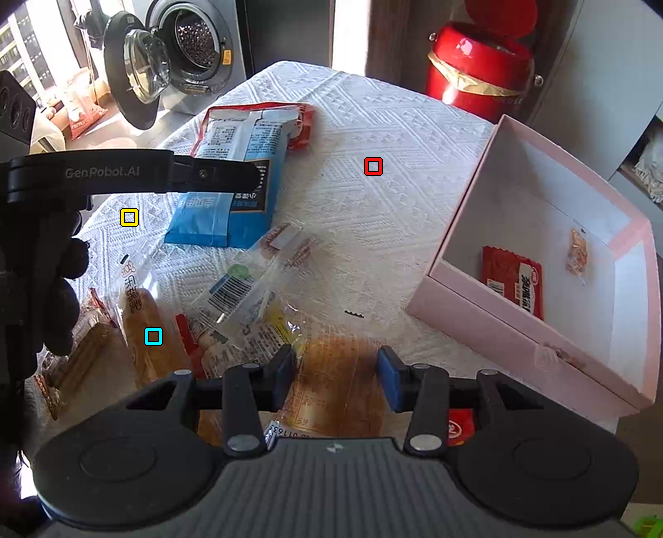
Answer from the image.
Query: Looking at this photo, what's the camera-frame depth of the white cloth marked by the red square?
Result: 27.9 cm
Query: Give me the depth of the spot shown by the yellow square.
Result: 24.9 cm
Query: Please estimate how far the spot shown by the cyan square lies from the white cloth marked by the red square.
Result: 23.5 cm
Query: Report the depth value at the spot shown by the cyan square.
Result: 17.1 cm
